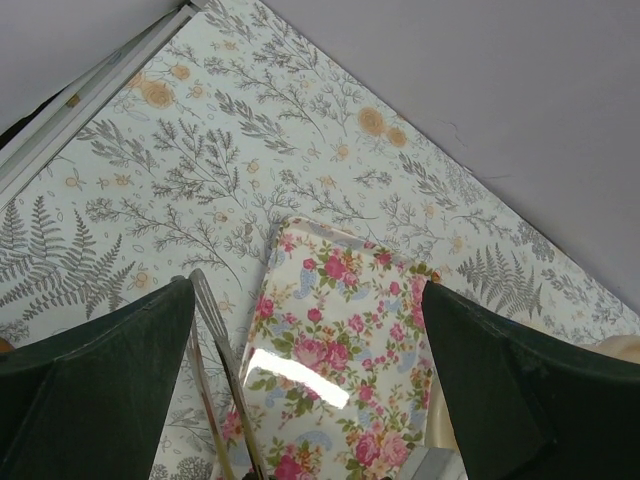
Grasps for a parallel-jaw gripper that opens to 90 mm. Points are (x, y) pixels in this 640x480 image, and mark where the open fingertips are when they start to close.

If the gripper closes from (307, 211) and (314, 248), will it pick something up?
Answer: Yes

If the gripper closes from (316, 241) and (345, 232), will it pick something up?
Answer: No

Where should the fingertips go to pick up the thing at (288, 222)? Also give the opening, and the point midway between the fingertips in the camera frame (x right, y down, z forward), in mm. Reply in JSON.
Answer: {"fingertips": [[324, 220], [338, 252]], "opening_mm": 39, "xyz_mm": [21, -8, 437]}

